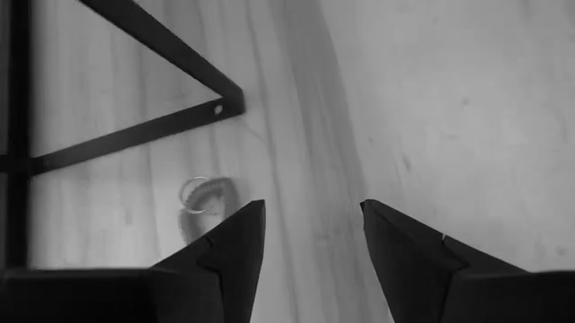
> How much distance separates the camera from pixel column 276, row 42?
0.191 m
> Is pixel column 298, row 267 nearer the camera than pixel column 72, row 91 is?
Yes
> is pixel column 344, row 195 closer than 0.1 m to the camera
No
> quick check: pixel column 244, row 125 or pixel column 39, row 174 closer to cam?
Pixel column 244, row 125
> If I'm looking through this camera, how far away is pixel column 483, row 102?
0.146 m
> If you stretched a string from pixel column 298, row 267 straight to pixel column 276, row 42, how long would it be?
0.142 m
